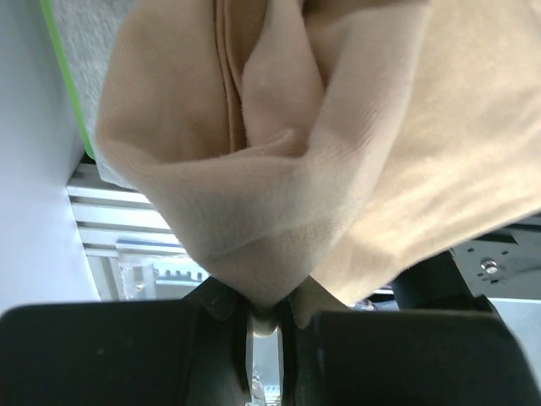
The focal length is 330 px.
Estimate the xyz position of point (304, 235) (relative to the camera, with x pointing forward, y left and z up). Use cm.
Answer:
(8.5, -0.9, -0.8)

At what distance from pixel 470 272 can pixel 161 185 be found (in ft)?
1.248

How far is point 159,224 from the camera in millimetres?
283

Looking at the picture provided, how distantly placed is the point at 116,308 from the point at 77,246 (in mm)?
296

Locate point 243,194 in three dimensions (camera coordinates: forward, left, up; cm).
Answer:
(7.3, 0.6, 0.2)

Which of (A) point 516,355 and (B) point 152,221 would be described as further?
(B) point 152,221

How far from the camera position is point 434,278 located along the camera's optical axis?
0.922ft

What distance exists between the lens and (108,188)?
10.10 inches

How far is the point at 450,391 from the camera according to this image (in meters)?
0.029

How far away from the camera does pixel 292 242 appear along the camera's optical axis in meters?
0.085

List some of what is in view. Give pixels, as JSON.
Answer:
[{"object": "tan shirt", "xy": [380, 169]}]

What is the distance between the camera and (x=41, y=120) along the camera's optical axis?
206mm

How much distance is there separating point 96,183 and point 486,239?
1.178ft

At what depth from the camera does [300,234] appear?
0.085 meters

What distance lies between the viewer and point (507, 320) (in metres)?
0.034

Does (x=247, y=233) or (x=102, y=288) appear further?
(x=102, y=288)

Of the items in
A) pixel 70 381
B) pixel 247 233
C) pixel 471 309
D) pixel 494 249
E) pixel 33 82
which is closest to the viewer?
pixel 70 381

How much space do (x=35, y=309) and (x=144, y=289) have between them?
0.346m
